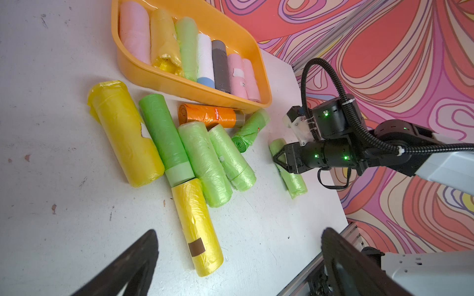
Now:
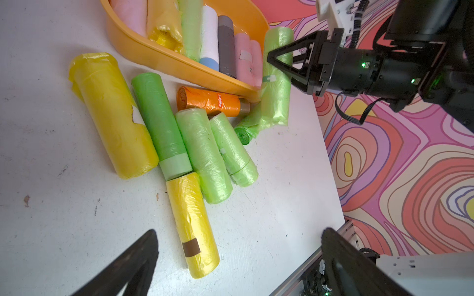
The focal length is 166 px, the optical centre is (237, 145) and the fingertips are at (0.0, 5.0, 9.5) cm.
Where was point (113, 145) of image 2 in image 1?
[125, 157]
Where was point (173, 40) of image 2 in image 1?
[173, 65]
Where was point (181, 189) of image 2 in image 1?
[185, 194]
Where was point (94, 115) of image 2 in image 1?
[109, 133]
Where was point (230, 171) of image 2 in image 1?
[229, 177]
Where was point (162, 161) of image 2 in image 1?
[167, 170]
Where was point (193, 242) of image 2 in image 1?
[198, 241]
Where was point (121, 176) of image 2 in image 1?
[132, 184]
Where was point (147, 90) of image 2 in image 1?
[152, 109]
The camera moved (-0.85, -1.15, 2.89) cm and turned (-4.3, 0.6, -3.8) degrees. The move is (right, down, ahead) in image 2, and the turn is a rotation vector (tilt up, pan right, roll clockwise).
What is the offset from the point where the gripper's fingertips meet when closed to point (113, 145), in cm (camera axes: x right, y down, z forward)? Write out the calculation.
Match in image 1: (125, 157)
Lens distortion: small
With the camera's turn undone = (125, 157) rotated by (4.3, -0.6, 3.8) degrees = (122, 137)
Shift in x = 122 − 113 = 9 px, too small to triangulate
Estimated depth ≈ 19.3 cm
Right of the camera = (x − centre x) × depth / focal length = (113 − 237) × 19.3 / 166 = -14.4 cm
Down from the camera = (y − centre y) × depth / focal length = (145 − 145) × 19.3 / 166 = 0.0 cm
Offset = (right, down, depth) − fingertips = (-14.4, 0.0, 19.3) − (0.0, 5.0, 9.5) = (-14.4, -5.0, 9.8) cm
If I closed now, would that point be between the fingertips? no
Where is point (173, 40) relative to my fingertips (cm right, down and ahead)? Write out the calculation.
Match in image 1: (173, 65)
Lens distortion: small
With the camera's turn undone = (173, 65) rotated by (4.3, -0.6, 3.8) degrees = (174, 44)
Shift in y = 44 − 40 = 4 px, too small to triangulate
Estimated depth ≈ 24.9 cm
Right of the camera ≈ -9.6 cm
Down from the camera ≈ -14.8 cm
Offset = (right, down, depth) − fingertips = (-9.6, -14.8, 24.9) − (0.0, 5.0, 9.5) = (-9.6, -19.8, 15.4) cm
If I closed now, would that point be between the fingertips? no
